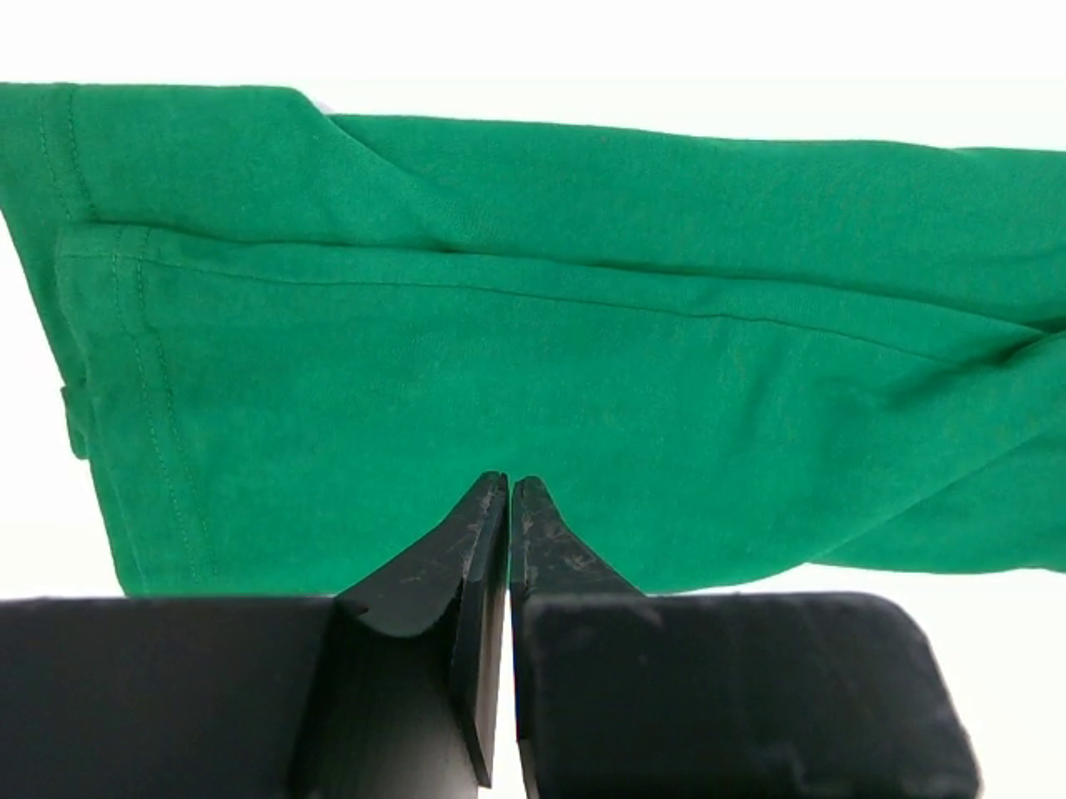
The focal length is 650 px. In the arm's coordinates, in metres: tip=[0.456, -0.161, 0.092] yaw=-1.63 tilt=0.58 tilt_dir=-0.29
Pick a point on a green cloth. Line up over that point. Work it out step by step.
Green cloth: at (763, 357)
Going straight down, the gripper lands at: (490, 395)
Gap right in the picture: about 0.090 m
Gap up in the picture: about 0.009 m
Picture right, in the arm's axes = (cos(yaw), sin(yaw)) = (cos(-1.63), sin(-1.63)) = (-0.059, -0.998)
Picture up, in the arm's axes = (-sin(yaw), cos(yaw)) = (0.998, -0.059)
Move = gap right * picture right + gap up * picture up = 0.090 * (-0.059, -0.998) + 0.009 * (0.998, -0.059) = (0.004, -0.090) m
New position = tip + move = (0.456, -0.161) + (0.004, -0.090) = (0.460, -0.251) m
Length of the move = sqrt(0.004^2 + (-0.090)^2) = 0.090 m
Lined up to begin with (within 0.02 m)? 0.090 >= 0.02, so no
